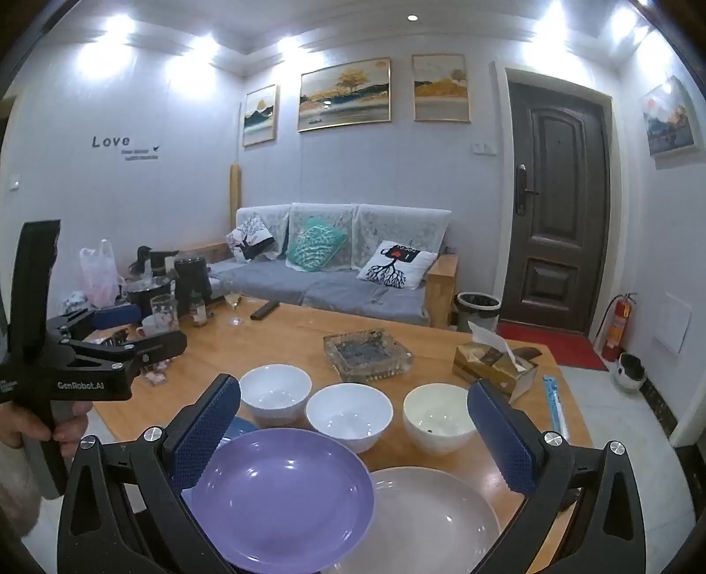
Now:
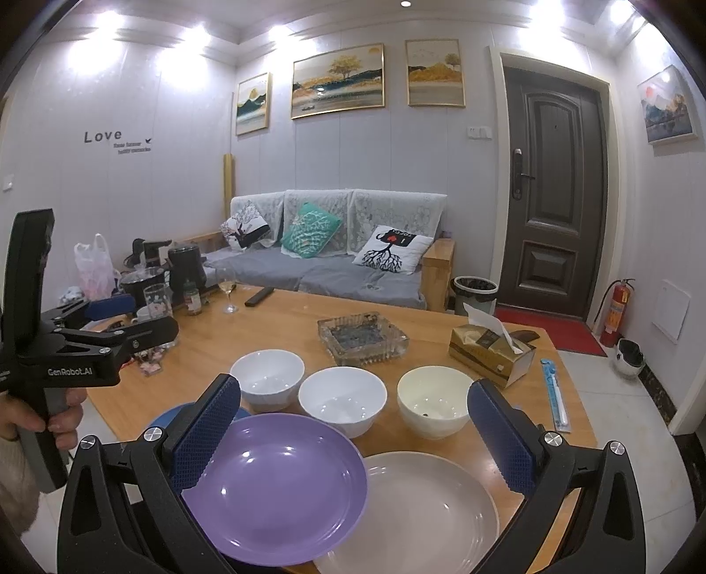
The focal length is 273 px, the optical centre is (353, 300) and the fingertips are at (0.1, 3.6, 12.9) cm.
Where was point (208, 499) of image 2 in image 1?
[214, 509]
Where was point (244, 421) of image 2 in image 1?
[251, 435]
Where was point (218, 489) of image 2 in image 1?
[225, 501]
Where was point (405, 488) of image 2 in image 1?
[410, 502]
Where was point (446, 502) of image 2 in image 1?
[449, 514]
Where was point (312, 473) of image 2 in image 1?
[318, 487]
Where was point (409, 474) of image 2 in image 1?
[414, 488]
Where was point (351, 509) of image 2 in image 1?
[358, 523]
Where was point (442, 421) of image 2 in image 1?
[446, 438]
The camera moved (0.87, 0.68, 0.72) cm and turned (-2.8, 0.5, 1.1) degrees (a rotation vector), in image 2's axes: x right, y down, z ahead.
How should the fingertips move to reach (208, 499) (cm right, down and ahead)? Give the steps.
Match in image 1: (214, 509)
Lens distortion: too large to triangulate
Depth ≈ 20.9 cm
Right of the camera ≈ -16.0 cm
Down from the camera ≈ 22.0 cm
Offset = (right, down, depth) − fingertips = (-16.0, 22.0, 20.9) − (0.1, 3.6, 12.9) = (-16.1, 18.4, 8.0) cm
Between the fingers? no
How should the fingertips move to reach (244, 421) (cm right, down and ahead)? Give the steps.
Match in image 1: (251, 435)
Lens distortion: too large to triangulate
Depth ≈ 29.8 cm
Right of the camera ≈ -13.6 cm
Down from the camera ≈ 15.2 cm
Offset = (right, down, depth) − fingertips = (-13.6, 15.2, 29.8) − (0.1, 3.6, 12.9) = (-13.7, 11.6, 16.9) cm
Between the fingers? no
